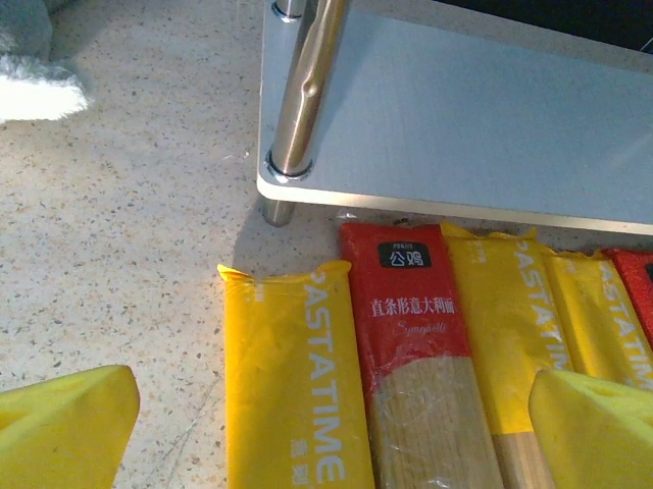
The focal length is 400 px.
I need to know which of the yellow PASTATIME pack at pixel (508, 308) and the red pack at pixel (634, 265) is closer to the gripper fingertips. Answer: The yellow PASTATIME pack.
What's the planar correction from the current tool axis to the grey-white plush toy at pixel (39, 89)? Roughly is fine. Answer: 0.18 m to the left, then 0.05 m up.
Would the hand remain short of the grey-white plush toy at pixel (39, 89) following a 0.3 m forward move along its axis? Answer: Nope.
